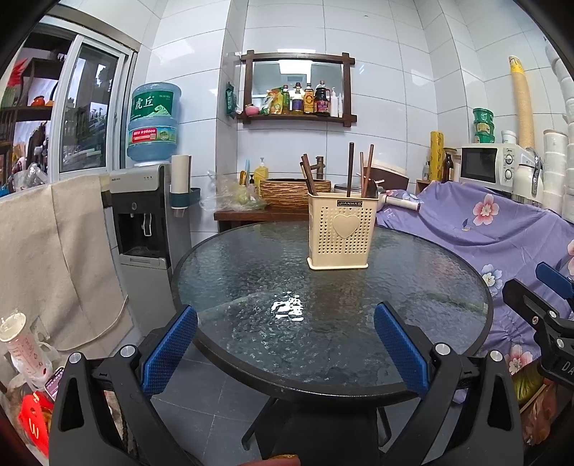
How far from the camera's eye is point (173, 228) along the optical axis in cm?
93.5

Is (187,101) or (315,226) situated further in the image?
(187,101)

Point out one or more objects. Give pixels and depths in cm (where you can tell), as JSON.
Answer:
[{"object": "water dispenser", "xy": [144, 222]}, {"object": "round glass table", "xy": [251, 358]}, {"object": "cream perforated utensil holder", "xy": [343, 231], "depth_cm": 43.8}]

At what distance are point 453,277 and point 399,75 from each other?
1571 mm

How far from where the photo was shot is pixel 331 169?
1.400 m

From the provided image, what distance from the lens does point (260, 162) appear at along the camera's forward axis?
137.5 cm

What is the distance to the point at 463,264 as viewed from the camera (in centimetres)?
47.5

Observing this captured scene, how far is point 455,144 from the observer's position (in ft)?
3.489

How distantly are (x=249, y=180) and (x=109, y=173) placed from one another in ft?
2.757

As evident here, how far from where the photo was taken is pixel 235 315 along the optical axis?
31.2 cm

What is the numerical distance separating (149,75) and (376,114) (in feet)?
4.936

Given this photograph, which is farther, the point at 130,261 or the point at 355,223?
the point at 130,261

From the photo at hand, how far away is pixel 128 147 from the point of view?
0.763 meters

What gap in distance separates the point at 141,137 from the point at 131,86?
458 millimetres

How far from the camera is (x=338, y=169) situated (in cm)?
139.7

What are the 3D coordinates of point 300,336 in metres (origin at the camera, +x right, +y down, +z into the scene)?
(0.018, 0.126, 0.273)

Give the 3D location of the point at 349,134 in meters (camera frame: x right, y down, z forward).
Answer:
(0.425, -0.714, 1.318)
